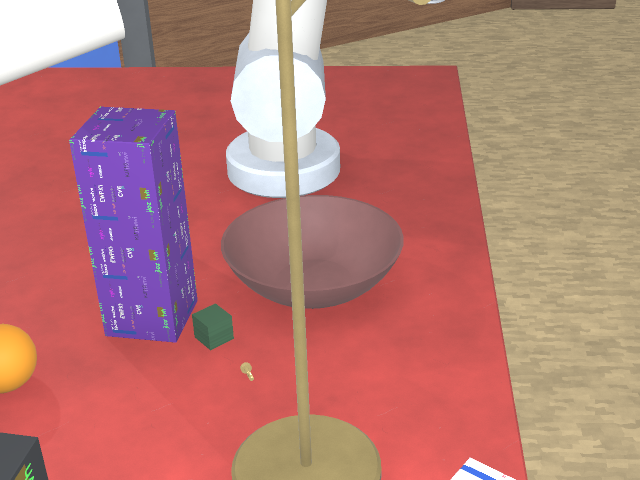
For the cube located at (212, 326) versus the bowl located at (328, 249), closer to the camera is the cube.
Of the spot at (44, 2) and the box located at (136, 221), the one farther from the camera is the box located at (136, 221).
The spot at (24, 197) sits 1135 mm from the camera.
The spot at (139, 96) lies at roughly 1390 mm from the camera.
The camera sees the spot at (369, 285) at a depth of 885 mm.
